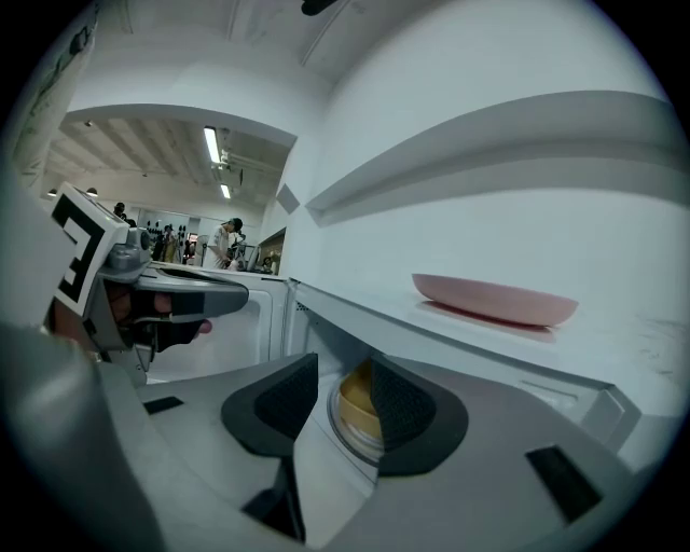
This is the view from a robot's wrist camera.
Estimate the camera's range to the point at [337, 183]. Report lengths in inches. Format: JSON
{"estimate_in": 31.8}
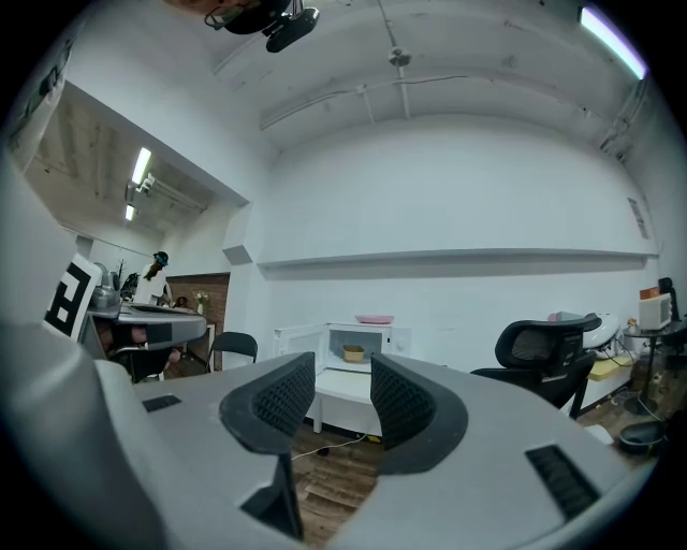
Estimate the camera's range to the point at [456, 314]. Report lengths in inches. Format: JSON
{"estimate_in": 38.6}
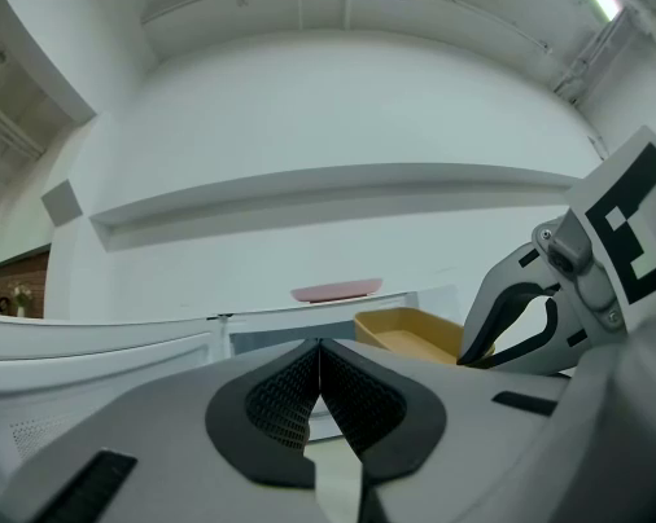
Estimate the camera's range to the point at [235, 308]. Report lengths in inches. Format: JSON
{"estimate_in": 28.2}
